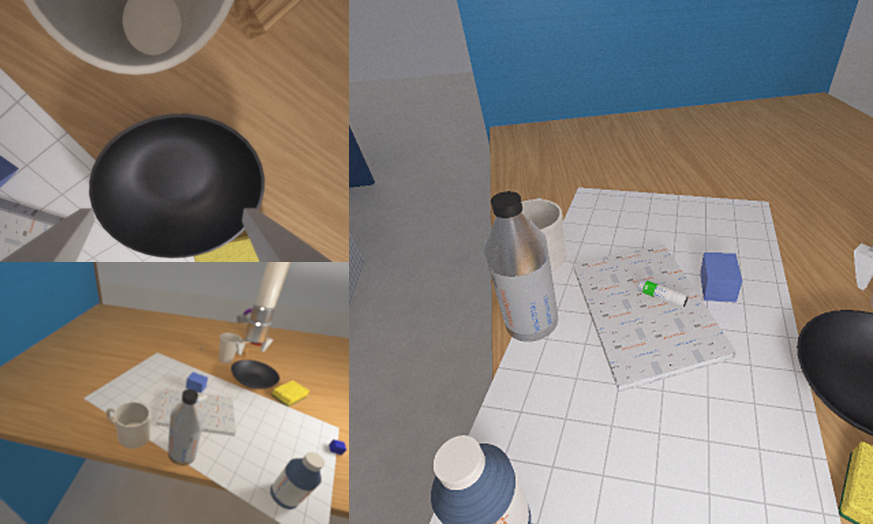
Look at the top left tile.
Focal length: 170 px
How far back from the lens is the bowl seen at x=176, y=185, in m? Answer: I'd estimate 0.19 m.
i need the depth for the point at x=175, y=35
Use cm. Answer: Looks like 14 cm.
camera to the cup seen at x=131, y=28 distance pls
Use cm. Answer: About 14 cm from the camera.
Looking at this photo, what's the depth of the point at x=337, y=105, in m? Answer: Depth: 0.18 m.
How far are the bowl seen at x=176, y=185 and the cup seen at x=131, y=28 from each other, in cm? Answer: approx 16 cm
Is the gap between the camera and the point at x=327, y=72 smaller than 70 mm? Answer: No.
